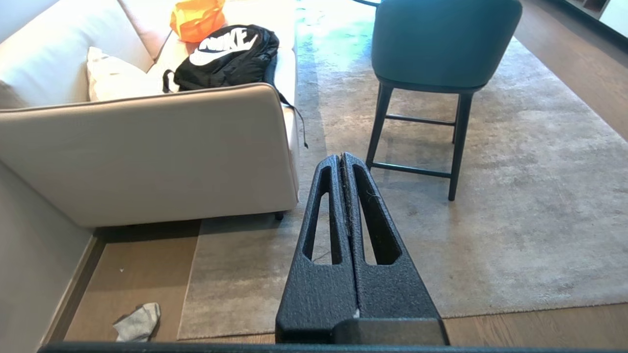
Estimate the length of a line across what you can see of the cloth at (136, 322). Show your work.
Physical span ~ 13.8 cm
Opposite edges: (116, 322), (159, 322)
Apparent span = 159 - 116 = 43 px
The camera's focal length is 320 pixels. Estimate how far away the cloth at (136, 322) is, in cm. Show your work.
Depth = focal length * physical span / apparent span = 320 * 13.8 / 43 = 102.7 cm
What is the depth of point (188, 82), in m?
1.18
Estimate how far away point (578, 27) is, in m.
2.21
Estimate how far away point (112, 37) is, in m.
1.21
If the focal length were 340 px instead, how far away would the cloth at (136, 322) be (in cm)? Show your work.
Depth = focal length * physical span / apparent span = 340 * 13.8 / 43 = 109.1 cm
